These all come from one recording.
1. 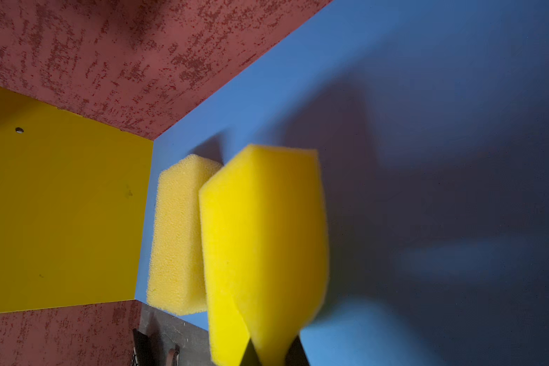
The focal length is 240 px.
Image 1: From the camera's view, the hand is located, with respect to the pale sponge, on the right.
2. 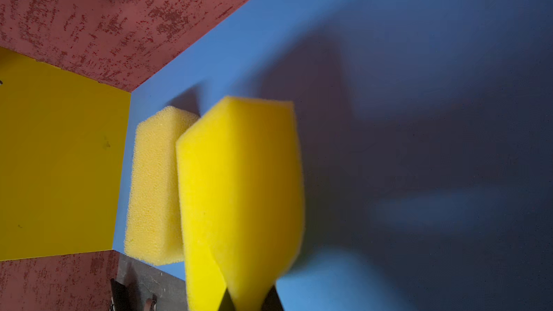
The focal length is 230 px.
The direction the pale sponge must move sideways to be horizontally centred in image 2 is right.
